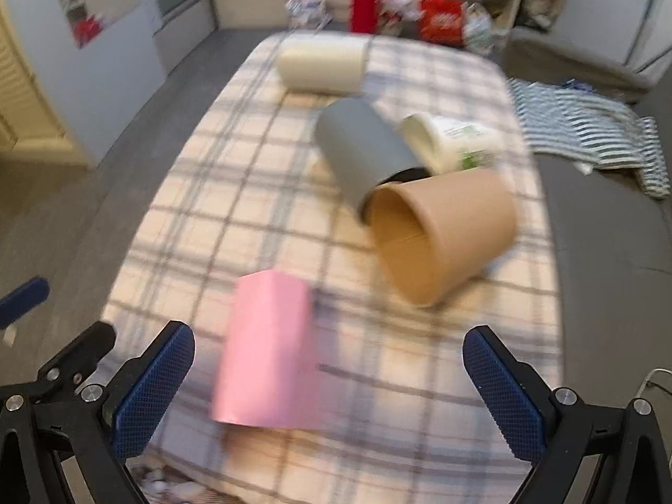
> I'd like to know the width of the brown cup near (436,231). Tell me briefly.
Best guess: 2.9 inches.
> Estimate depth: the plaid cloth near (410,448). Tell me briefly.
Roughly 7.2 inches.
